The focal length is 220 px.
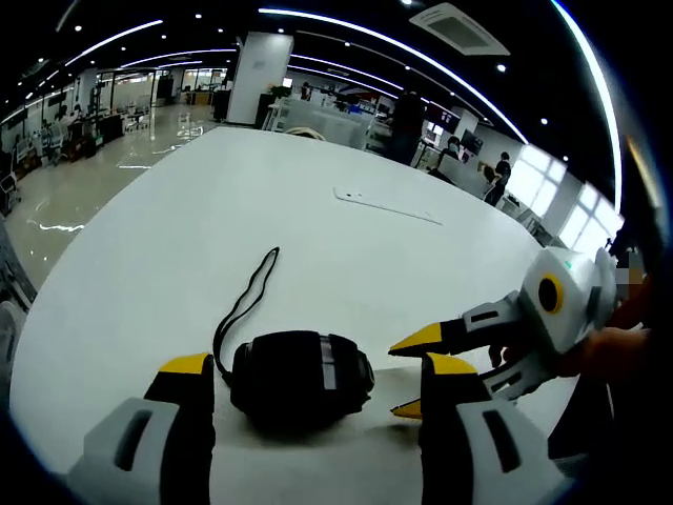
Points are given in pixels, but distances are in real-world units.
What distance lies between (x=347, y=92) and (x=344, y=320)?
630.6 centimetres

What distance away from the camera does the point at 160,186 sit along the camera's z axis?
1.040 ft

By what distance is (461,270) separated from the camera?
14.79 inches

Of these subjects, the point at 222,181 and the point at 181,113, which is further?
the point at 181,113

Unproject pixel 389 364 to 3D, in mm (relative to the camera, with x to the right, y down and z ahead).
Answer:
(61, 108, 196)

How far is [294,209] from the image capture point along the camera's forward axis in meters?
0.365

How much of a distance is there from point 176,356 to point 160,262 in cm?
12.0

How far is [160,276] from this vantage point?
19.2 centimetres

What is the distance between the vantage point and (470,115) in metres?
4.593

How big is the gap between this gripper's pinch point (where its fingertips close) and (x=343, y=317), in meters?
0.114

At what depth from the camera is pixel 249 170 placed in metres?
0.450

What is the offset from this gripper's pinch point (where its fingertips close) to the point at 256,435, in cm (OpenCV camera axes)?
(-5.7, 7.4, 0.3)

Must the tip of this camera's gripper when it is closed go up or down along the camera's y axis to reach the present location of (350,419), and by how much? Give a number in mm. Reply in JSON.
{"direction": "down", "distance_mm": 76}

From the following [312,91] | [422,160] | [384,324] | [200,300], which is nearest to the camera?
[200,300]

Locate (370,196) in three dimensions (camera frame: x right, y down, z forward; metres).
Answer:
(0.101, -0.142, 0.510)

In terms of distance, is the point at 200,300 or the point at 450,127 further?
the point at 450,127

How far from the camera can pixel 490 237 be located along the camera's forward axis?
2.063 ft

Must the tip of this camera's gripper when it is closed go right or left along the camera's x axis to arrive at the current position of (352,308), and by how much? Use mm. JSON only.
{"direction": "right", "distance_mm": 24}

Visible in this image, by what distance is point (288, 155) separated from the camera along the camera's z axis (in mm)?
607

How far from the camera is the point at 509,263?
51.9cm

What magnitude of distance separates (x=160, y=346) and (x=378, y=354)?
207 millimetres

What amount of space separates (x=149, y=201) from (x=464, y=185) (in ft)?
6.889

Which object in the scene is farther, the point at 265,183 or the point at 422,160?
the point at 422,160

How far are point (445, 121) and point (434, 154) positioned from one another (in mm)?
649

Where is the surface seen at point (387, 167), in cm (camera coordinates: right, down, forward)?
(24.1, -35.8, 83.0)

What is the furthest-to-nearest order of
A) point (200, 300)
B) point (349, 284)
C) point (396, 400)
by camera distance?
point (349, 284)
point (200, 300)
point (396, 400)

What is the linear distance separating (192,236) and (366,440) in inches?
11.76
